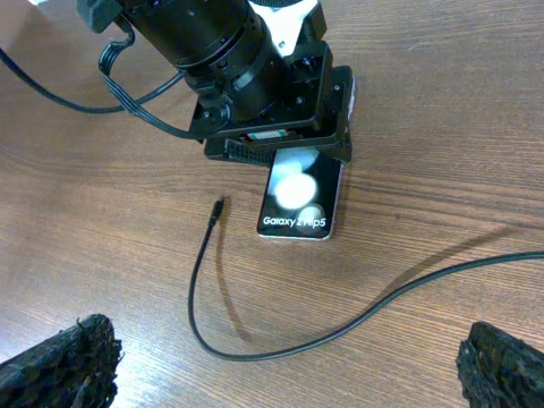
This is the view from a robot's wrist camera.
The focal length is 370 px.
1. how far is the hand from the phone at the finger tips
Use centimeters. Roughly is fine. Spell it out.
Twenty-three centimetres
